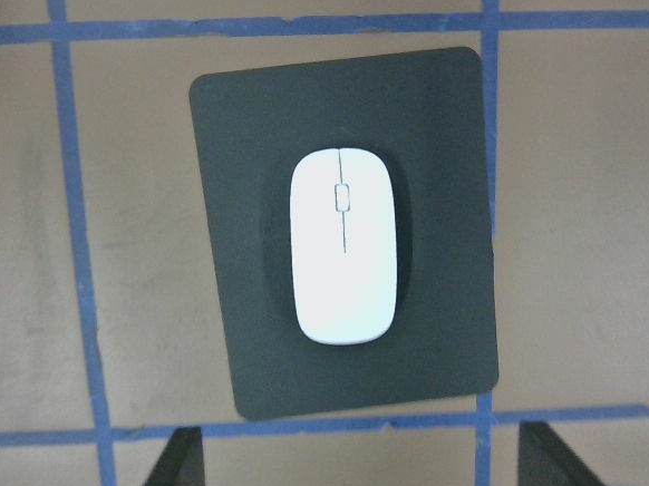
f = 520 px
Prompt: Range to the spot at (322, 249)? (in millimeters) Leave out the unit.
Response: 287

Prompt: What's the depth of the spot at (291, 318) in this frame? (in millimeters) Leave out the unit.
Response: 315

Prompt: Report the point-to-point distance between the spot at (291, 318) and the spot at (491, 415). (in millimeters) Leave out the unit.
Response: 142

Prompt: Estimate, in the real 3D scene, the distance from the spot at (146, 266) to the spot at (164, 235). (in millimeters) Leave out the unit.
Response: 22

